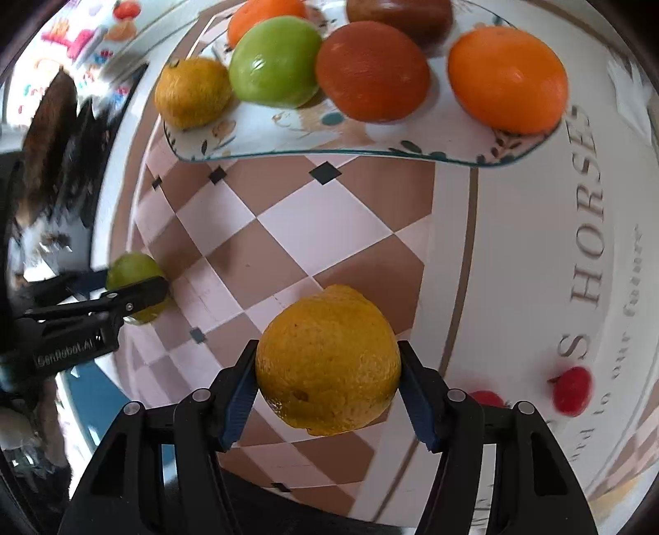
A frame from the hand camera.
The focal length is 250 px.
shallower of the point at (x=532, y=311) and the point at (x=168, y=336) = The point at (x=532, y=311).
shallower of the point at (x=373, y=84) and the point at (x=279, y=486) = The point at (x=373, y=84).
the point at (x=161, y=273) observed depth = 6.3 inches.
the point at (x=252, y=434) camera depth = 6.4 inches.
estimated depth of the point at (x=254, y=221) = 6.0 inches.
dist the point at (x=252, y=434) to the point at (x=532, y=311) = 8.1 inches.
